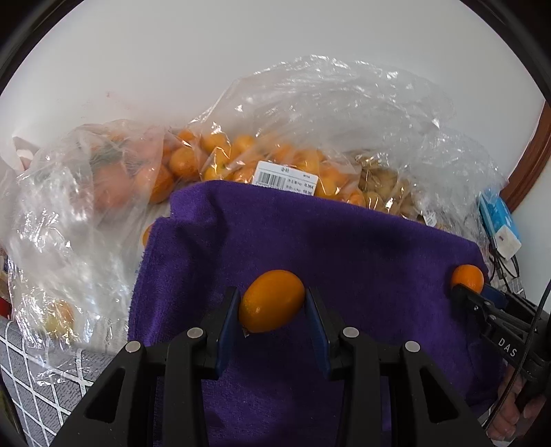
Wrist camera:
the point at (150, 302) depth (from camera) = 10.4 cm
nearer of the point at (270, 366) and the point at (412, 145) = the point at (270, 366)
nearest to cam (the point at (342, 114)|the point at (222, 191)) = the point at (222, 191)
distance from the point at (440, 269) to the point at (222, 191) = 24.2 cm
